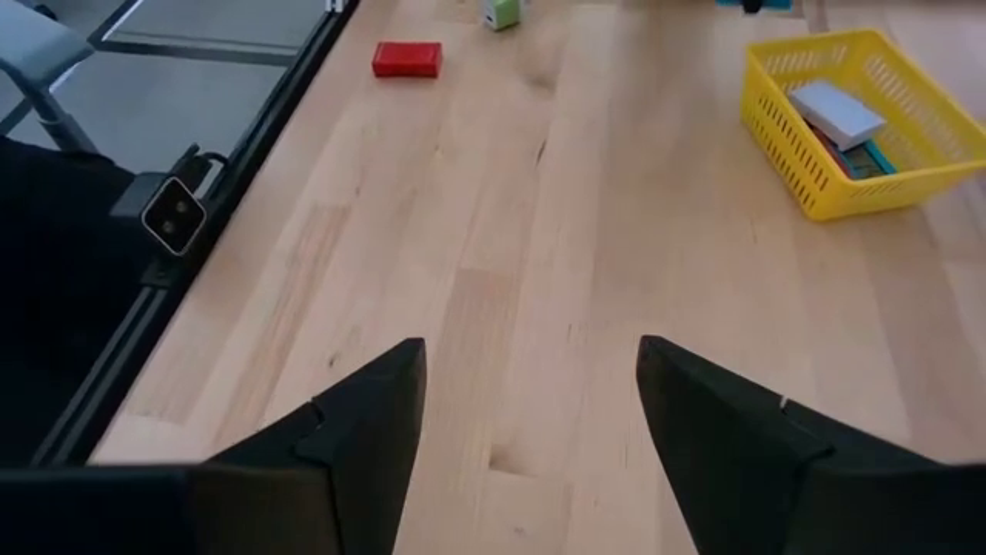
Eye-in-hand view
Operator: Answer left or right: which side of the hand is the yellow basket at pixel x=929, y=139 on in the photo?
Robot: right
Operator: To open up space between the gripper and the white block at pixel x=829, y=108, which way should the gripper move sideways?
Robot: left
Operator: Would a 0.2 metres advance along the gripper axis move the fingertips beyond the level of the yellow basket at pixel x=929, y=139? (Y/N)
Robot: N
